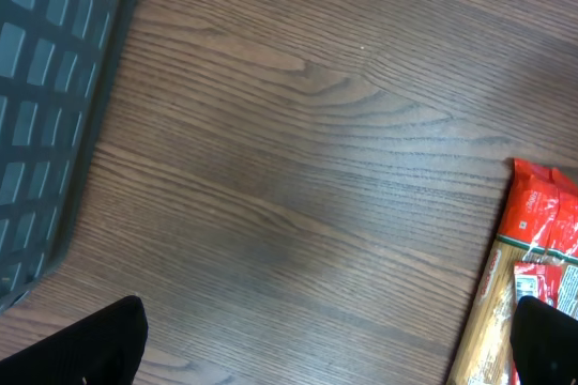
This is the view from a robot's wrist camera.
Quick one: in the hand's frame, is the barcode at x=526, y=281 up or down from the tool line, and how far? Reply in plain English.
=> The up/down offset of the barcode at x=526, y=281 from the tool axis, in the gripper's frame, is 10.8 cm down.
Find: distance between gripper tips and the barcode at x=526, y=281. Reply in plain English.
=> The gap from the gripper tips to the barcode at x=526, y=281 is around 23.8 cm.
